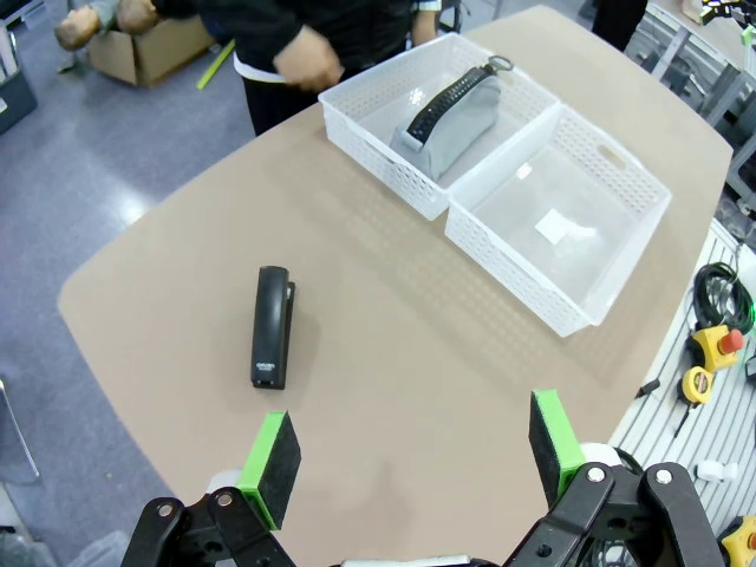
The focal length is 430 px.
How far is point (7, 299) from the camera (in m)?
1.320
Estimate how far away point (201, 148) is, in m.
1.706
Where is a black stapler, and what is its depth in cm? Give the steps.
Position in the image: (274, 306)
Edge pixels: (265, 388), (278, 267)
Apparent size = √((278 − 265)² + (388 − 267)²) = 122 px
True size ≈ 11.9 cm
Distance from the camera = focal length × true size ÷ apparent size = 430 × 11.9 ÷ 122 = 41.9 cm
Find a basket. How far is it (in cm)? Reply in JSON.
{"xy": [560, 219], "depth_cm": 55.0}
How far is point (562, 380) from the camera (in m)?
0.454
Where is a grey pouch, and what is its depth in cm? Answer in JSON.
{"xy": [434, 136], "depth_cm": 50.5}
